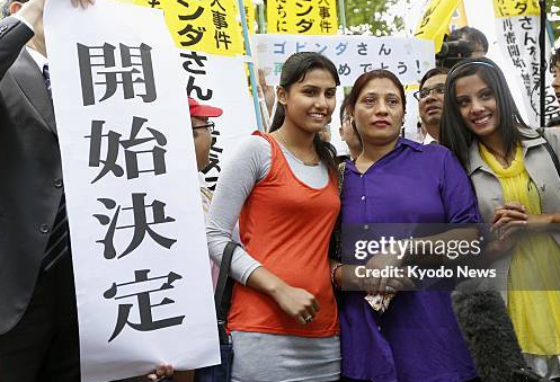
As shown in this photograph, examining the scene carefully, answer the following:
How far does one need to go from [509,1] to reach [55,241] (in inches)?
217

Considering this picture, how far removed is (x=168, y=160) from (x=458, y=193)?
1.05m

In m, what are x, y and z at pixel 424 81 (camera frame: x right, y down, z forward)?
(0.79, -0.60, 3.52)

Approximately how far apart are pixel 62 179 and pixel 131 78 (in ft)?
1.32

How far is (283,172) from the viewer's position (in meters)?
2.34

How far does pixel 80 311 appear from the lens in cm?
189

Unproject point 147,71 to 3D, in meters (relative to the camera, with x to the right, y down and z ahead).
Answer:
(-0.45, -0.40, 2.15)

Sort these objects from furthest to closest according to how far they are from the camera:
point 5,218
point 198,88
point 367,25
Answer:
point 367,25 > point 198,88 > point 5,218

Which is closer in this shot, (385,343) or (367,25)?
(385,343)

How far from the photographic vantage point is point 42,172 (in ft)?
6.47

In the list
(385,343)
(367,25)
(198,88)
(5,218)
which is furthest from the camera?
(367,25)

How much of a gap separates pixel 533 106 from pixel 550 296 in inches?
155

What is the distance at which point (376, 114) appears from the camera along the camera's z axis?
2.47m

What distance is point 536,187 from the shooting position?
7.80ft

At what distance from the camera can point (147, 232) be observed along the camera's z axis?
6.63 feet

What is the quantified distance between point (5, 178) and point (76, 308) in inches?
18.4

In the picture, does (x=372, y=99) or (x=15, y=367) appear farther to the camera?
(x=372, y=99)

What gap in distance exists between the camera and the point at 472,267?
89.6 inches

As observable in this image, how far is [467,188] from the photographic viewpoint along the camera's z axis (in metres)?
2.36

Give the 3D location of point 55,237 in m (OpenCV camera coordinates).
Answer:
(-0.71, 0.15, 2.03)

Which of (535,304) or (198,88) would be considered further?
(198,88)

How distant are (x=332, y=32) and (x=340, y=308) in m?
4.05

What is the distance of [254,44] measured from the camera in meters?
4.64
